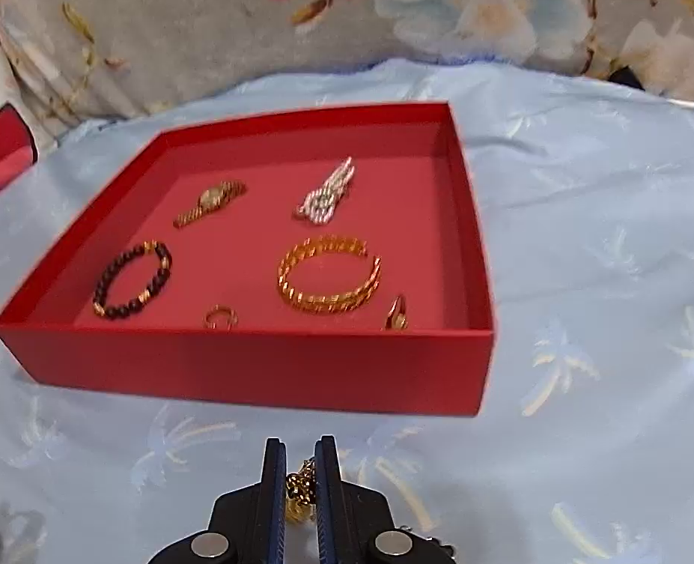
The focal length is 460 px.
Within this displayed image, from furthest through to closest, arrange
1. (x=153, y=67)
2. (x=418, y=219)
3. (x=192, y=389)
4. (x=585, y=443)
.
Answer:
(x=153, y=67) → (x=418, y=219) → (x=192, y=389) → (x=585, y=443)

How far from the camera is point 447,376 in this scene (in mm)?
167

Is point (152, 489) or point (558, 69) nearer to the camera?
point (152, 489)

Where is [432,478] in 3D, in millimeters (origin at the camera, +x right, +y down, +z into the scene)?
(34, 74, 163)

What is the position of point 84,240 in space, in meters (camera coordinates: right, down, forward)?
(-0.170, -0.032, 0.270)

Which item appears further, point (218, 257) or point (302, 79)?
point (302, 79)

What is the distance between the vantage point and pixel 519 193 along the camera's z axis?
12.03 inches

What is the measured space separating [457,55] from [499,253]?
0.30m

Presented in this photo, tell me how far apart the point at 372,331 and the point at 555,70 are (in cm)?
44.4

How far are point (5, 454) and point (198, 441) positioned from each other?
11.6 centimetres

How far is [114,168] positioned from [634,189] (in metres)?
0.46

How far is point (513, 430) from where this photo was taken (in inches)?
6.90

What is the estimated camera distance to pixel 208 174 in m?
0.39

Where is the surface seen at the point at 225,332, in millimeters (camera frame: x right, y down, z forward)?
(-44, 18, 165)

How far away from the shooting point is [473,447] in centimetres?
17.2

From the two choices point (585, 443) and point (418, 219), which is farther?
point (418, 219)

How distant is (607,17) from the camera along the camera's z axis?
37.3cm

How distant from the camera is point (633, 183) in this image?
0.964 feet

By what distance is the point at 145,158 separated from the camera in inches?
13.50

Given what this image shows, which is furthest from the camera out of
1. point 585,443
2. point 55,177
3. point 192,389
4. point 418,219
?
point 55,177

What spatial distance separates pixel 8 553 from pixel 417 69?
0.48 metres

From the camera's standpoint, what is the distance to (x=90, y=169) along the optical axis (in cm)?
42.6

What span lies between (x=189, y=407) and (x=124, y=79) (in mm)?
499
